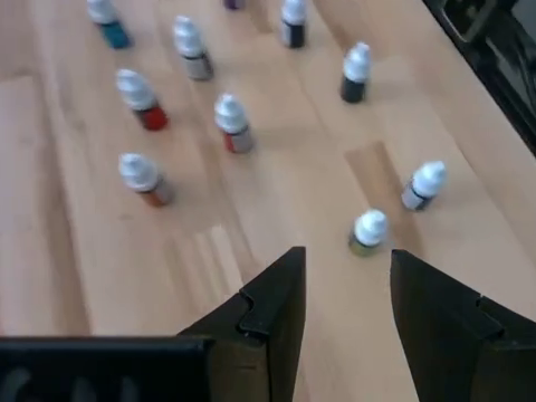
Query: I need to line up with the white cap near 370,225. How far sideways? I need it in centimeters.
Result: 1.5 right
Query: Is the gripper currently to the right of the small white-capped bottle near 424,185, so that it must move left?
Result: No
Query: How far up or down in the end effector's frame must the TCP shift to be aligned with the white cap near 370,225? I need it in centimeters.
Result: 2.1 down
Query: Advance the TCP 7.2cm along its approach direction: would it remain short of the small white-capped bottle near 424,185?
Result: Yes
